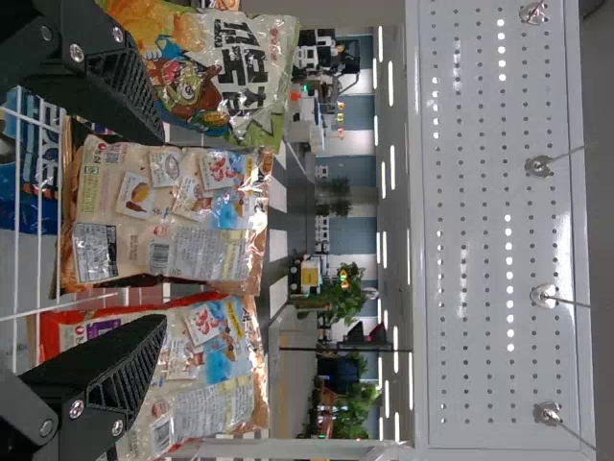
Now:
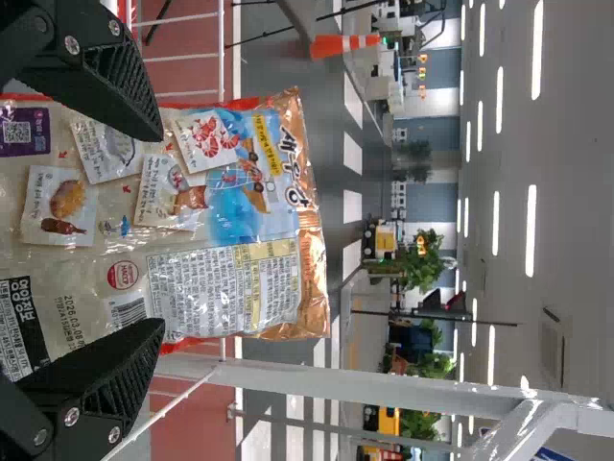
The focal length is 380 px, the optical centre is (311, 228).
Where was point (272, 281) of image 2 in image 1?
[238, 396]
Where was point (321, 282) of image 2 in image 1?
[265, 392]
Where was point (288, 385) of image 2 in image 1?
[245, 452]
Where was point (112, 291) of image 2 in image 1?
[153, 416]
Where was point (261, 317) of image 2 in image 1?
[232, 416]
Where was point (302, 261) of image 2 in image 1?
[254, 381]
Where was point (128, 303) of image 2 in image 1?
[161, 421]
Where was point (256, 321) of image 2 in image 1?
[229, 419]
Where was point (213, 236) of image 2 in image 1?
[206, 376]
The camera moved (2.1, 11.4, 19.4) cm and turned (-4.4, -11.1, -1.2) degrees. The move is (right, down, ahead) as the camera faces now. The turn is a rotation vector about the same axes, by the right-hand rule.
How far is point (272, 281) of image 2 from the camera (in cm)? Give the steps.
Match in image 1: (238, 396)
Lens distortion: small
With the camera's turn undone = (238, 396) rotated by (4.4, 11.1, 1.2) degrees = (311, 359)
Disparity in y = 359 - 281 = 78 px
Pixels from centre = 359 - 228 = 131 px
Depth = (focal length * move down - pixels from centre * move ahead) / disparity = (380 * 11.4 - 131 * 19.4) / 78 = (4332 - 2541.4) / 78 = 1790.6 / 78 = 23.0 cm
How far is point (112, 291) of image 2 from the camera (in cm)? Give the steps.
Match in image 1: (153, 416)
Lens distortion: small
With the camera's turn undone = (153, 416) rotated by (4.4, 11.1, 1.2) degrees = (234, 369)
Disparity in x = 234 - 112 = 122 px
Pixels from centre = 234 - 311 = -77 px
Depth = (focal length * move right - pixels from centre * move ahead) / disparity = (380 * 2.1 - (-77) * 19.4) / 122 = (798 - (-1493.8)) / 122 = 2291.8 / 122 = 18.8 cm
